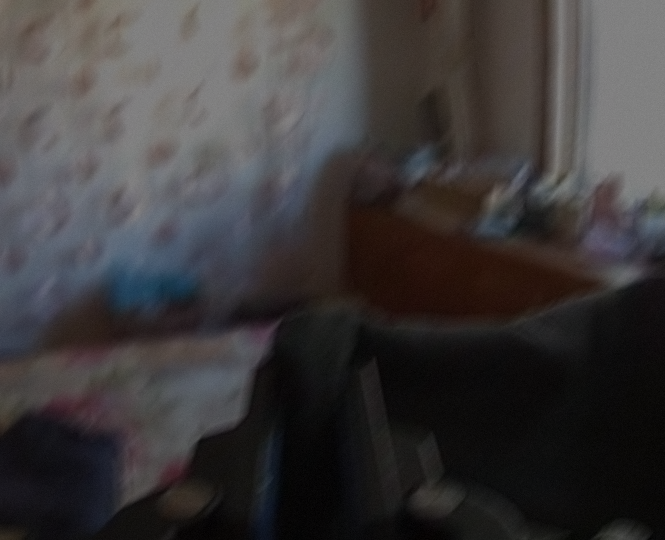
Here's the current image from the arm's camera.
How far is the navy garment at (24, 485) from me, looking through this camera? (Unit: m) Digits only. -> 0.44
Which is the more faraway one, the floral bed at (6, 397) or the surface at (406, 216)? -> surface at (406, 216)
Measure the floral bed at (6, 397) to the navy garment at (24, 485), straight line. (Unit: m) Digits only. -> 0.94
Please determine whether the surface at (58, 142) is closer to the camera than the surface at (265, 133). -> yes
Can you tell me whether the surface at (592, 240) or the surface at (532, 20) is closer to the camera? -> surface at (592, 240)
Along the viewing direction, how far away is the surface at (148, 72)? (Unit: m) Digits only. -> 2.01
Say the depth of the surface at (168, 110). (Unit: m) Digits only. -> 2.09
